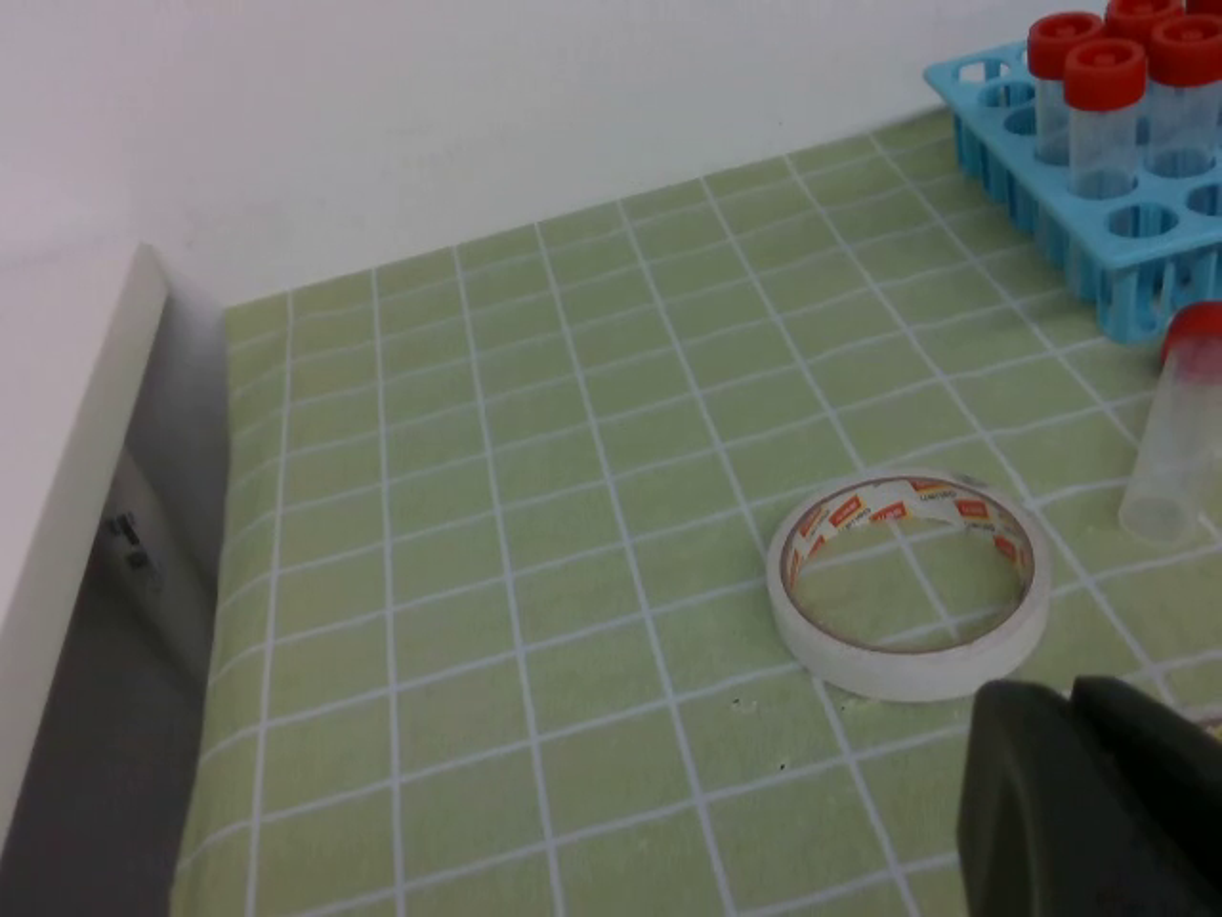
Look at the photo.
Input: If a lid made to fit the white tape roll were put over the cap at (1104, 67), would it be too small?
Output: No
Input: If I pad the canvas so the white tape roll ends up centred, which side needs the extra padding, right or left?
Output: Right
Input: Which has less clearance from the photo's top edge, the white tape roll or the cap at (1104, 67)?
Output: The cap
